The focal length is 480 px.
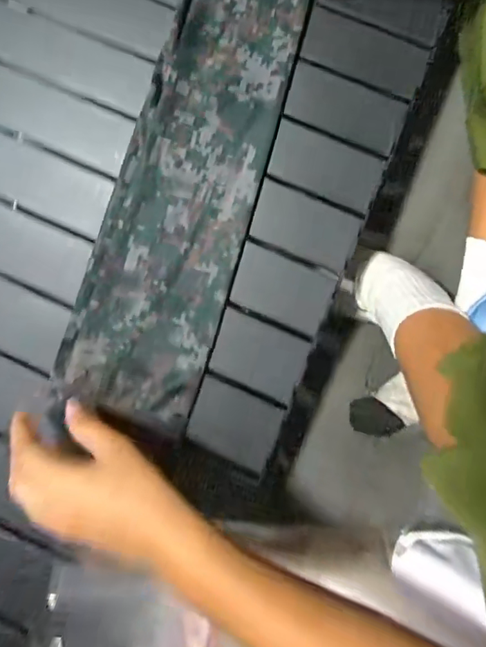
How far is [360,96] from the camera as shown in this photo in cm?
40.0

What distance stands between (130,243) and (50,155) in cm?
11.6

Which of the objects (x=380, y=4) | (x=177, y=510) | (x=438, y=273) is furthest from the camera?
(x=438, y=273)

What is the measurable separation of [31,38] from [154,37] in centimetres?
11.9

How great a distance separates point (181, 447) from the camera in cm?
42.4

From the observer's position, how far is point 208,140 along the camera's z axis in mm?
407

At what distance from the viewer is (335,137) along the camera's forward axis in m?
0.409

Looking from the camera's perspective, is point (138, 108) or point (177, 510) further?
point (138, 108)

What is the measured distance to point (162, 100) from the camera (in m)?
0.401

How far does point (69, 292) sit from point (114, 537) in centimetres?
19.4

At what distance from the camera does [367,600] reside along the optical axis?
427 millimetres

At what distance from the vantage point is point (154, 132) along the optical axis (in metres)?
0.405

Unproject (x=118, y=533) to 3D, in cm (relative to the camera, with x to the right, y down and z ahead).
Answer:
(-7.3, 11.5, 34.1)

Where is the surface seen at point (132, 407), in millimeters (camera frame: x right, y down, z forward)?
(-87, 56, 425)

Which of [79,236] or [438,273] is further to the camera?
[438,273]

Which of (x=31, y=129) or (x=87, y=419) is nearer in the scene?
(x=87, y=419)

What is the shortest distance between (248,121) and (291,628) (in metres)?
0.350

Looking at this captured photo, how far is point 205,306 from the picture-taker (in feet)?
1.401

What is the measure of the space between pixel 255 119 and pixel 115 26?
168 millimetres

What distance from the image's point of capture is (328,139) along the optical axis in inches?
16.10

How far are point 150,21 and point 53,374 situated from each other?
33.1cm

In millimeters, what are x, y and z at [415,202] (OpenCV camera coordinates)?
(178, -128, 466)

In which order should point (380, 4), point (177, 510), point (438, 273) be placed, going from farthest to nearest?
point (438, 273), point (380, 4), point (177, 510)
